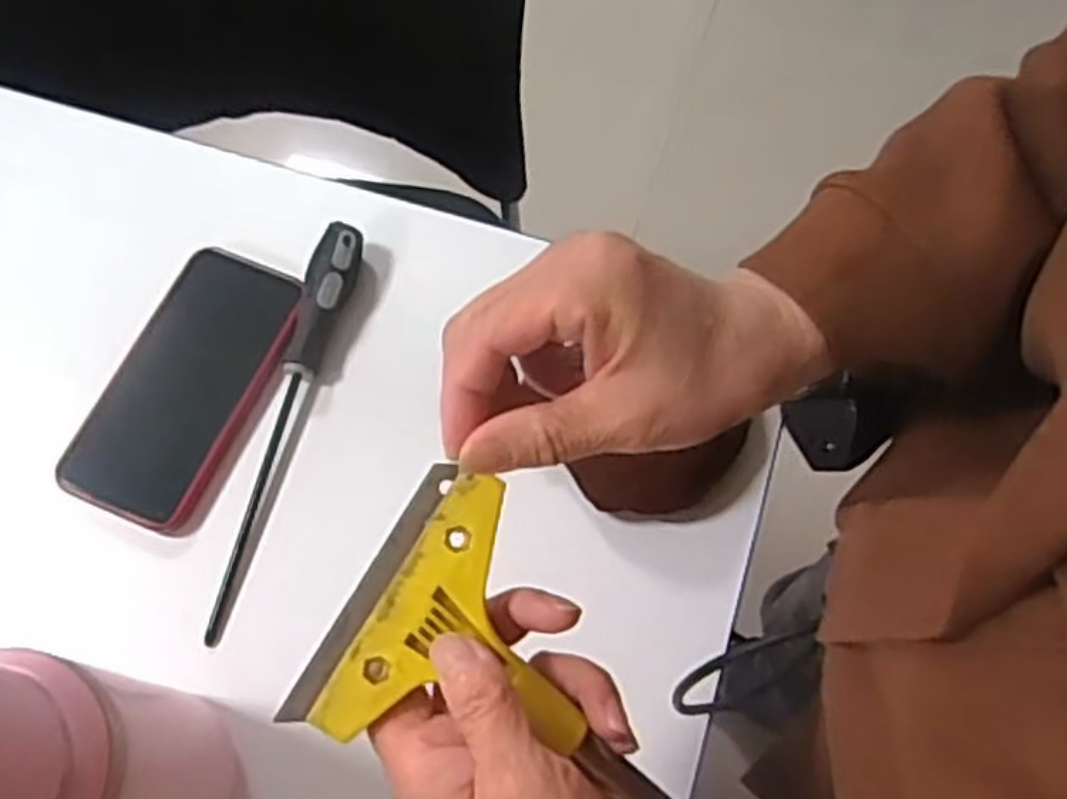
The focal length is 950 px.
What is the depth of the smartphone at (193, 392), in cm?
52.5
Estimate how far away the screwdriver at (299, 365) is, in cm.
51.9
